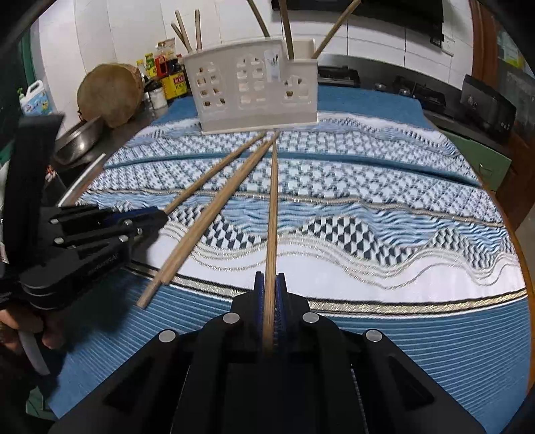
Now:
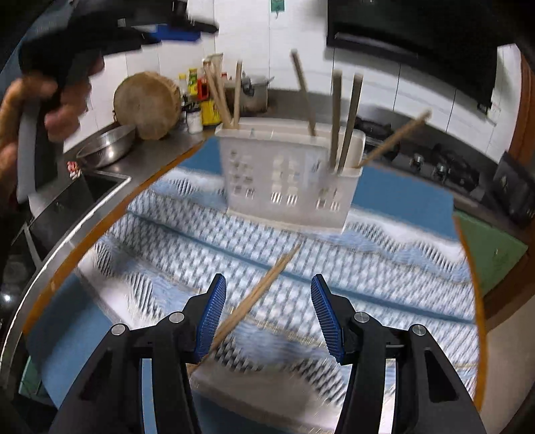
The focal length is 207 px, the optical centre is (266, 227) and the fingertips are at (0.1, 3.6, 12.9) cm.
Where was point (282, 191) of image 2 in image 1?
[249, 90]
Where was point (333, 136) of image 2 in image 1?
[286, 38]
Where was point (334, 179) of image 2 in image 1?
[295, 67]
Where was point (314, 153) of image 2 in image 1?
[271, 47]
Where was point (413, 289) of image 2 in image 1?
[406, 153]
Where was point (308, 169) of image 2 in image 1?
[269, 63]
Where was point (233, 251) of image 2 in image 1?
[212, 153]
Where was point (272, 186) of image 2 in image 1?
[239, 86]
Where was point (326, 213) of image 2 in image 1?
[296, 106]
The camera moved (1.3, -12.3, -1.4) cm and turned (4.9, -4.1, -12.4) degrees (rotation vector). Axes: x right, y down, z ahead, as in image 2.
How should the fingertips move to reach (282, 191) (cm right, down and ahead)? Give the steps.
In image 1: (249, 90)
Lens distortion: too large to triangulate
Depth: about 27.4 cm
Right of the camera = (x - centre x) * depth / focal length = (282 - 266) * 27.4 / 207 = 2.1 cm
Down from the camera = (y - centre y) * depth / focal length = (191 - 227) * 27.4 / 207 = -4.8 cm
From the fingertips = (right, down, depth) - fingertips = (2.1, -4.8, 27.4) - (0.1, 3.6, 12.9) = (2.0, -8.4, 14.5) cm
Is that point where the fingertips would close? no
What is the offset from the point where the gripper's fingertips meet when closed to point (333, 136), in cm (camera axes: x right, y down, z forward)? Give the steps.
In image 1: (286, 38)
Lens distortion: too large to triangulate
Depth: about 18.6 cm
Right of the camera: about 6.7 cm
Down from the camera: about -9.1 cm
From the fingertips = (right, down, depth) - fingertips = (6.7, -9.1, 18.6) - (0.1, 3.6, 12.9) = (6.6, -12.7, 5.7) cm
Is that point where the fingertips would close? no
